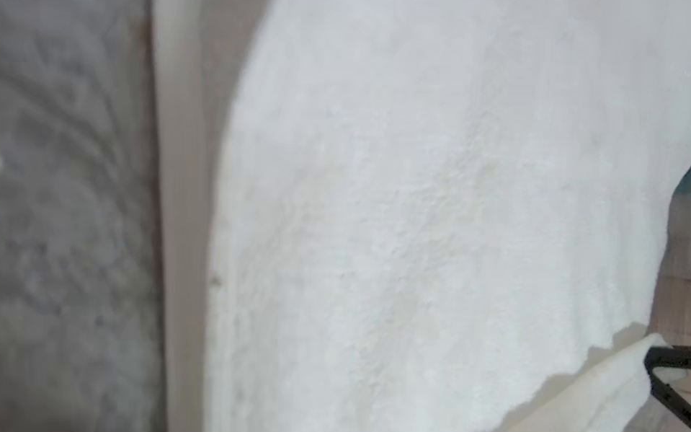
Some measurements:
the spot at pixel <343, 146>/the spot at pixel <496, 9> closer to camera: spot at pixel <343, 146>
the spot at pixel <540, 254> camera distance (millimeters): 159
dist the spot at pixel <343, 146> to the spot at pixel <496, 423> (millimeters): 105
